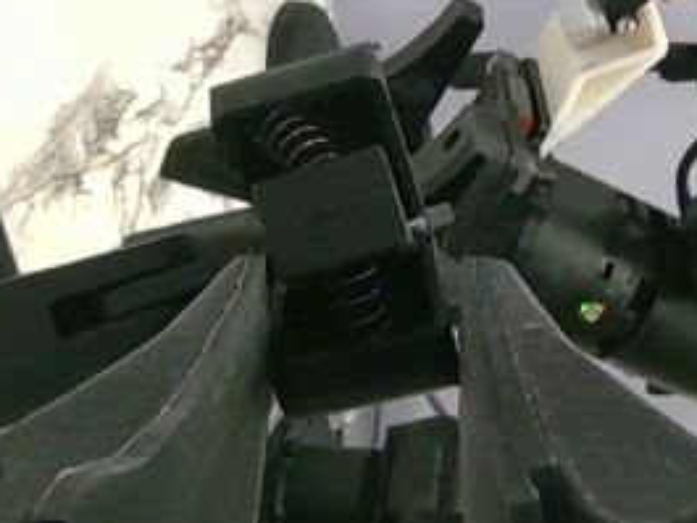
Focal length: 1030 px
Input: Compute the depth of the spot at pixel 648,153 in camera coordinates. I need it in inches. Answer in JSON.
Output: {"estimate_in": 31.4}
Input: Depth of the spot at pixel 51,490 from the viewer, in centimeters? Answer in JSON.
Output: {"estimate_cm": 7.0}
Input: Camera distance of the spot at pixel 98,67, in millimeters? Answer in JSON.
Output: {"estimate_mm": 478}
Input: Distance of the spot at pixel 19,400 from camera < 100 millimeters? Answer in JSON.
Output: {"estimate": false}
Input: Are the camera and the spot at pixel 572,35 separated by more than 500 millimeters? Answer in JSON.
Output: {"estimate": false}
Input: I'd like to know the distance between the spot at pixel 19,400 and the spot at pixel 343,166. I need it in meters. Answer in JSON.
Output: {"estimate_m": 0.098}
